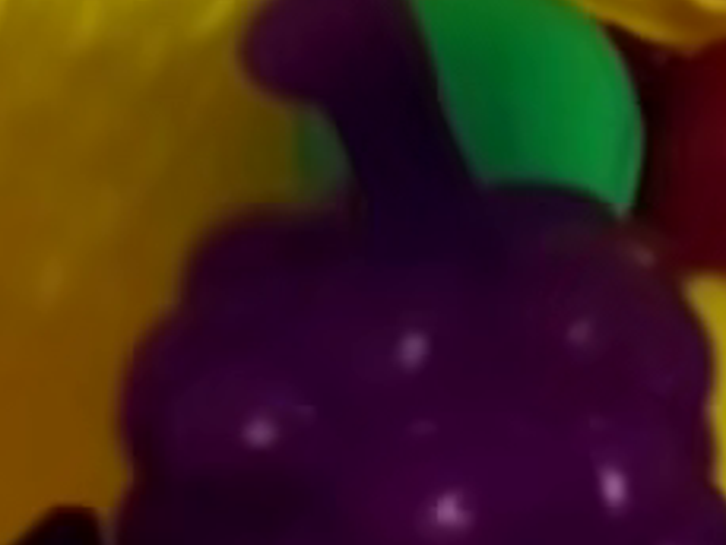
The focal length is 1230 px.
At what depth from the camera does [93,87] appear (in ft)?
0.689

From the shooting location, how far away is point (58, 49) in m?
0.200

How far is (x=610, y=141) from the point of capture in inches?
8.32

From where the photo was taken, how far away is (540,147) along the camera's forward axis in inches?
8.05

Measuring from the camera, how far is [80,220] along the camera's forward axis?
21.7cm

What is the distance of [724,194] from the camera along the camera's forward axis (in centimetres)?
22.1

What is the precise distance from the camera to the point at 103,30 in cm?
20.6

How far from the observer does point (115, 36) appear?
0.210 metres

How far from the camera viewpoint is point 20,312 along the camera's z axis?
0.686 feet
